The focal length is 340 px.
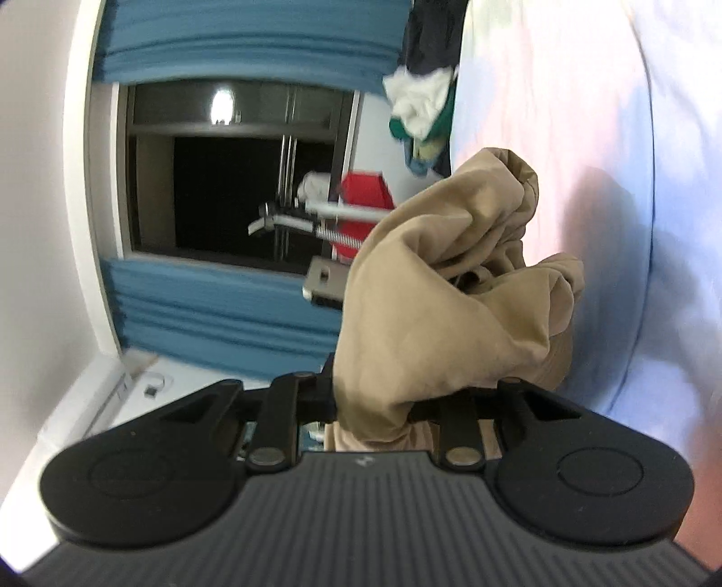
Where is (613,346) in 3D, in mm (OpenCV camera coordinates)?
(169, 44, 180)

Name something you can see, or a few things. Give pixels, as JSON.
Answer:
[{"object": "dark window", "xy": [225, 194]}]

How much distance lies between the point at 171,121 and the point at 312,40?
992 millimetres

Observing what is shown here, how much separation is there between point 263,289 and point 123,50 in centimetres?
176.1

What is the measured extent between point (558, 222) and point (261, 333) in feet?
6.566

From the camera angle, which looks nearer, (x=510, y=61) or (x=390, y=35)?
(x=510, y=61)

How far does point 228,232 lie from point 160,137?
31.94 inches

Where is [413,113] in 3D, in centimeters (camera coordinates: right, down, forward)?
(17.2, -62.1, 112.0)

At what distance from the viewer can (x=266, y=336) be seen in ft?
6.734

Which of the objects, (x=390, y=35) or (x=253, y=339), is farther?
(x=253, y=339)

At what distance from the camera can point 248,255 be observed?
2.167 meters

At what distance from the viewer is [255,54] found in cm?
130.2

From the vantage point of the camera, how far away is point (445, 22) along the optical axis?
34.83 inches

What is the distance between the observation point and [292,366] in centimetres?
215.6

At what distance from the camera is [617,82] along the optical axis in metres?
0.172

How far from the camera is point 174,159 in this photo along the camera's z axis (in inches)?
71.63

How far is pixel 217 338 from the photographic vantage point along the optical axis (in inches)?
81.27

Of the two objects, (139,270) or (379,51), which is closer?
(379,51)
